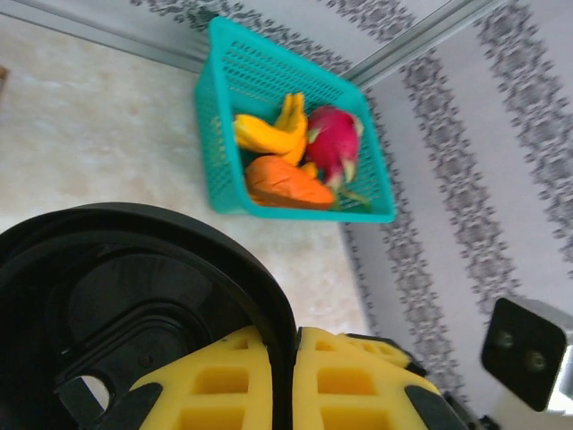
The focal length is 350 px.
Measured from the camera, the point at (489, 273) is 57.2 centimeters away.
In camera coordinates, the basket at (224, 162) has a depth of 41.8 centimeters.
Taking depth into account, the point at (184, 249) and the basket at (224, 162) are 35.6 centimeters apart.
